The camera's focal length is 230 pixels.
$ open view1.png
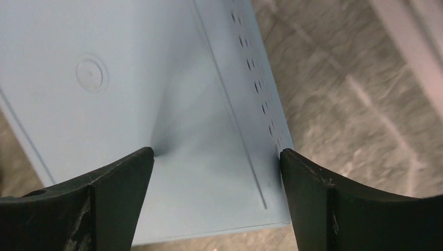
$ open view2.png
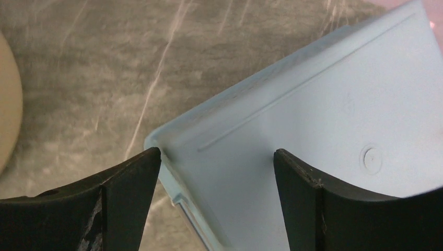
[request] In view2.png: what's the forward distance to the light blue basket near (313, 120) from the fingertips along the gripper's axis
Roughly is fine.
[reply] 0.03 metres from the fingertips.
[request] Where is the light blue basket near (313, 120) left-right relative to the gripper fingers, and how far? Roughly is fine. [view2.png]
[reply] 0.07 metres to the right or so.
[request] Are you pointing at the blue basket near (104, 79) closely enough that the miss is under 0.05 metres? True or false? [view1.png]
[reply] False
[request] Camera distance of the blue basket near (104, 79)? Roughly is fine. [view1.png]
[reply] I'd say 0.14 metres.
